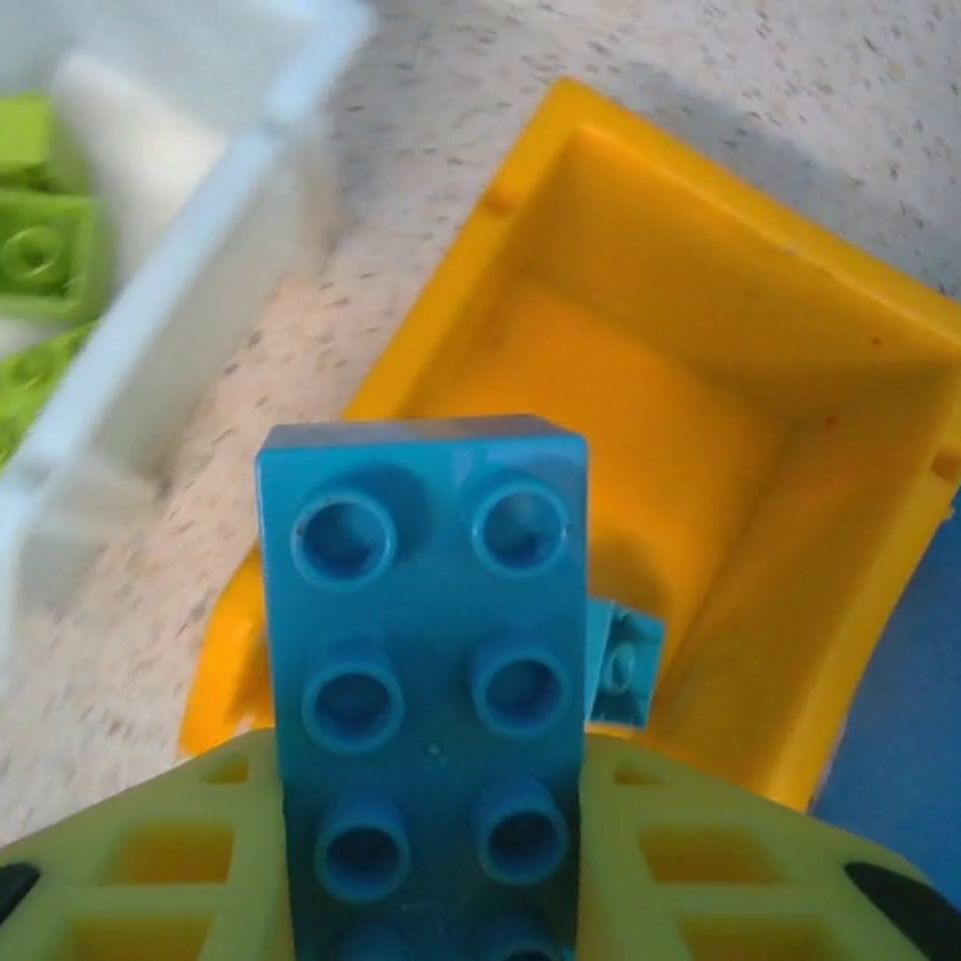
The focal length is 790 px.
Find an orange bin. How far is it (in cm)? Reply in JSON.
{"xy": [779, 401], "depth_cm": 22.6}
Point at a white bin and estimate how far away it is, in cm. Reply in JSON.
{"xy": [189, 99], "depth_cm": 23.5}
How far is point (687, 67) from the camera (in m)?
0.263
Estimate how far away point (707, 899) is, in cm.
5.8
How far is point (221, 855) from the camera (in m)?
0.070
